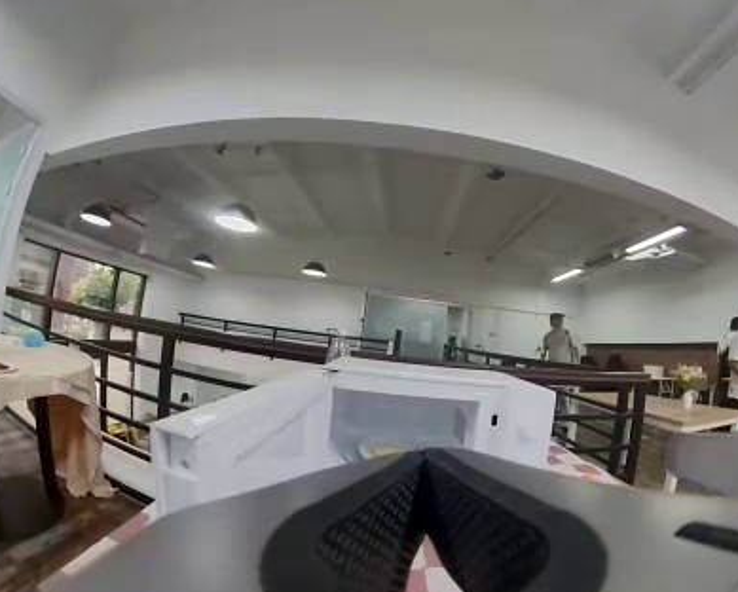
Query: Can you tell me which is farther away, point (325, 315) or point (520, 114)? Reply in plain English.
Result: Point (325, 315), by depth.
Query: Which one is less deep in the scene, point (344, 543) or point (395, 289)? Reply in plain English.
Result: That would be point (344, 543).
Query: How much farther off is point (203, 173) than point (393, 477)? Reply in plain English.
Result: It's 3.70 m deeper.
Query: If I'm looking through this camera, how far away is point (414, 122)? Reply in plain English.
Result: 1.37 m, roughly.
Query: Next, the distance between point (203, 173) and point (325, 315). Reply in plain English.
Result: Somewhere around 3.00 m.
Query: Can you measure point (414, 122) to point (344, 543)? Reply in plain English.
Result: It's about 1.65 m.
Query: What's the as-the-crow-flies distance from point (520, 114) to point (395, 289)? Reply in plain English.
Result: roughly 3.72 m
